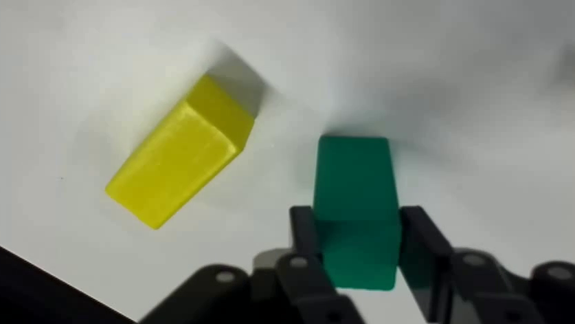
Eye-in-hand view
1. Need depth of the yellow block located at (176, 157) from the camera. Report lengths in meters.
around 0.196 meters
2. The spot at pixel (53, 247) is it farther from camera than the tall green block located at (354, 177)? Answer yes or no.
yes
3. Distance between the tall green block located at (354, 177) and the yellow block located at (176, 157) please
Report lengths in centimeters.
around 6.9 centimeters
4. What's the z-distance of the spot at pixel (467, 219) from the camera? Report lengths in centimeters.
around 23.2 centimeters
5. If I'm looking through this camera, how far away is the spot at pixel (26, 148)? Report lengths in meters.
around 0.239 meters
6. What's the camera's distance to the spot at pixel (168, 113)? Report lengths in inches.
around 8.3 inches
